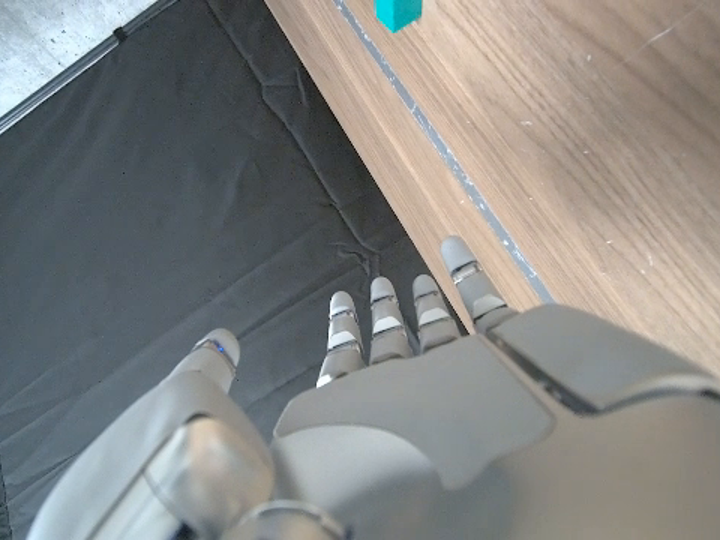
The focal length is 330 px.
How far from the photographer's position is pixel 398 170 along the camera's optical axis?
1.580ft

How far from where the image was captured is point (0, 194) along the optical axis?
723mm

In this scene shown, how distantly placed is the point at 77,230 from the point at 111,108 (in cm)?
28.0

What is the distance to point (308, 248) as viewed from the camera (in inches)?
24.51

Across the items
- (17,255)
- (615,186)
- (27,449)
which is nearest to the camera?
(615,186)

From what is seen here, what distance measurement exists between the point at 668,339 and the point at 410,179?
310 millimetres

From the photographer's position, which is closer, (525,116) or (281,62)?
(525,116)

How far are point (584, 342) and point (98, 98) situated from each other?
3.413 ft

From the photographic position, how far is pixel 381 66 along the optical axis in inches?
14.57

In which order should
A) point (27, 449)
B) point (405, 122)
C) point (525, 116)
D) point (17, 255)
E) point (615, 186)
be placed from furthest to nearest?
point (17, 255) → point (27, 449) → point (405, 122) → point (525, 116) → point (615, 186)

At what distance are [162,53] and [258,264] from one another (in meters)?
0.565

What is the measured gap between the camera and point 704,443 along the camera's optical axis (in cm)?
4.7

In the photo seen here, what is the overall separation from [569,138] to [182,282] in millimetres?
632

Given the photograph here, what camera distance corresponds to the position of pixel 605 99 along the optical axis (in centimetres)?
16.9

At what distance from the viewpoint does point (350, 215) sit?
2.085 ft

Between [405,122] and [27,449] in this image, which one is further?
[27,449]

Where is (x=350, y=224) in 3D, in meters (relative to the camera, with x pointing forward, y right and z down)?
(0.632, -0.021, -0.079)

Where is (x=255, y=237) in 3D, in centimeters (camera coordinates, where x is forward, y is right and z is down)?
(63.2, -20.3, -5.7)

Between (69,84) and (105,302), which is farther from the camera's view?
(69,84)

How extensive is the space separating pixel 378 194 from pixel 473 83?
398mm

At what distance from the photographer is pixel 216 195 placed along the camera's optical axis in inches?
26.04

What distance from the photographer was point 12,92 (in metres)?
0.799

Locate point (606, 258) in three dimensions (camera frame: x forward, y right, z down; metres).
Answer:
(0.216, 0.150, -0.006)
